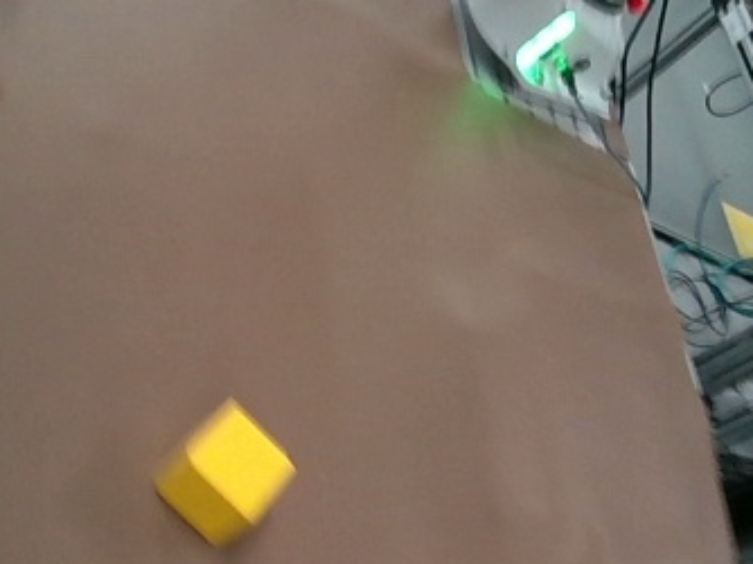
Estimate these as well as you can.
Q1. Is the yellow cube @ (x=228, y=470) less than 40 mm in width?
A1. nope

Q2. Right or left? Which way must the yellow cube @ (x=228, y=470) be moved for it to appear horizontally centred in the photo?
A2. right

